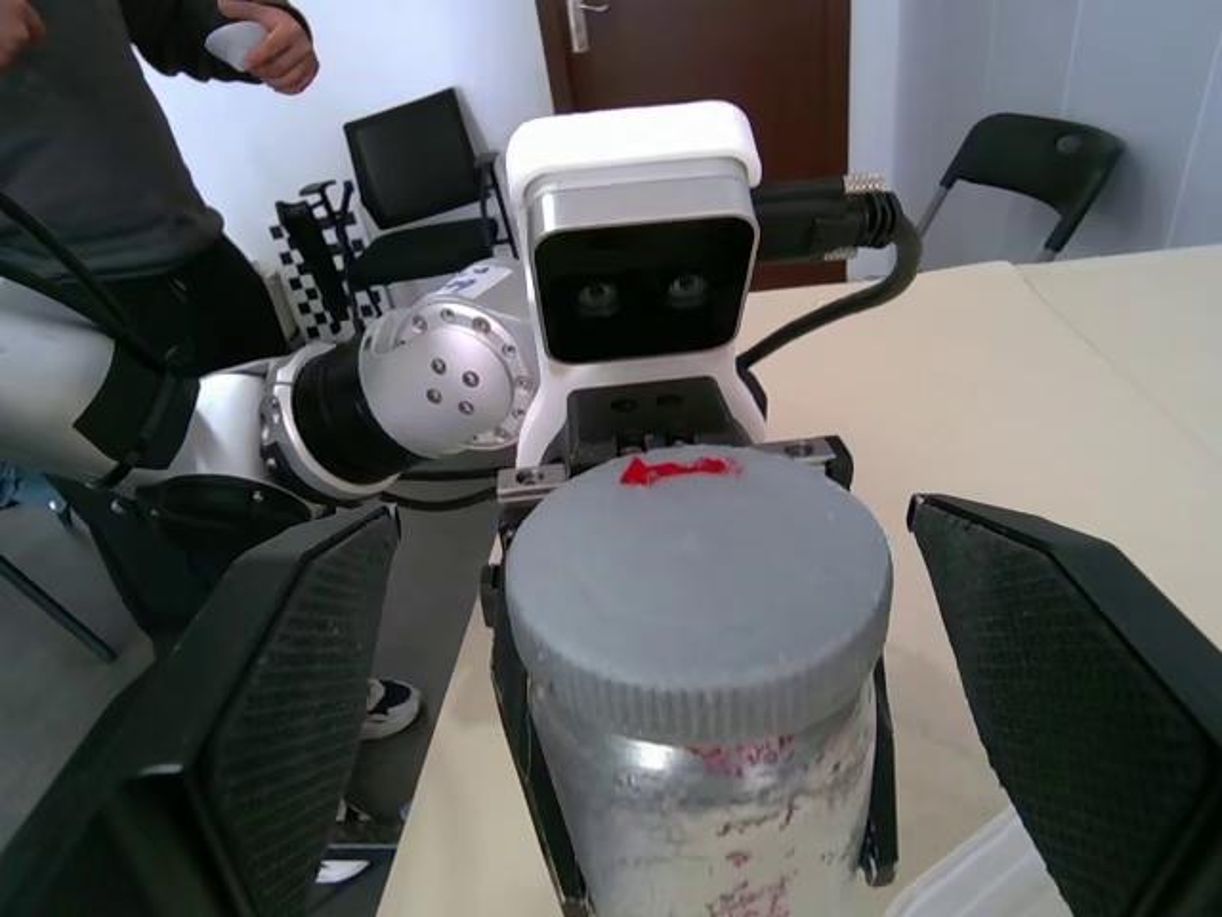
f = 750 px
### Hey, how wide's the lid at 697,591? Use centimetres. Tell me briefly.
The lid at 697,591 has a width of 4.5 centimetres.

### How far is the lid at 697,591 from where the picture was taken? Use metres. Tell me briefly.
The estimated depth of the lid at 697,591 from the camera is 0.087 metres.

